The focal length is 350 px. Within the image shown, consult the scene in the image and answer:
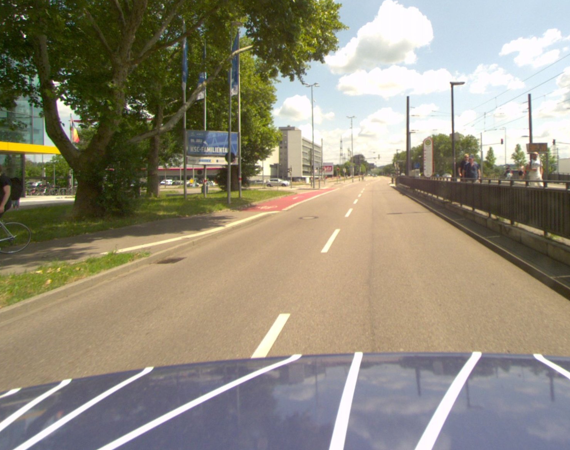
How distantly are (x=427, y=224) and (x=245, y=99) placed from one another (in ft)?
80.3

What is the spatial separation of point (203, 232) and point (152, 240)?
1.50m

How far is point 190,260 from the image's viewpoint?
804 cm

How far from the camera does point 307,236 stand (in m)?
10.0

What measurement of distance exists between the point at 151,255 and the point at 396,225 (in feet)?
22.1

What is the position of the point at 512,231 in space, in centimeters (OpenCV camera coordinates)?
(467, 19, 647)

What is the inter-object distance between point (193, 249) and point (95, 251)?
6.79 feet

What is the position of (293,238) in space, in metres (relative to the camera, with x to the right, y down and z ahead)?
(0.32, 0.35, 9.85)

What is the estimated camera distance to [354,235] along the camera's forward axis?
9.54 metres

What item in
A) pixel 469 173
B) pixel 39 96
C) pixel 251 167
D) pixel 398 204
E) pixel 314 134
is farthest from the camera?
pixel 314 134

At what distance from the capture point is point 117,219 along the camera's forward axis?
13.4 m

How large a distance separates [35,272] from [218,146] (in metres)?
16.4

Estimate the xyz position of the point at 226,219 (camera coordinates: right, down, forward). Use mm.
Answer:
(-2109, -264, 14318)

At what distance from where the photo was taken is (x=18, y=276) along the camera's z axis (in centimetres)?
737

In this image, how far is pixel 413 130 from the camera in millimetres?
30922

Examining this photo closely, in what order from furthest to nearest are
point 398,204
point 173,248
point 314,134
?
point 314,134 → point 398,204 → point 173,248

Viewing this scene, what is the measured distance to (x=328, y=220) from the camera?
13.2 metres

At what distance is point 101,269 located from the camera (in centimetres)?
737

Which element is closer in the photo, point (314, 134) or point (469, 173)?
point (469, 173)

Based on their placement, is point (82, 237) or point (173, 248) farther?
point (82, 237)

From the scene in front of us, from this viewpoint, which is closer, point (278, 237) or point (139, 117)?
point (278, 237)

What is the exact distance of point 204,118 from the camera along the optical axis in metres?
28.2

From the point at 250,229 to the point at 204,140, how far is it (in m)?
12.2
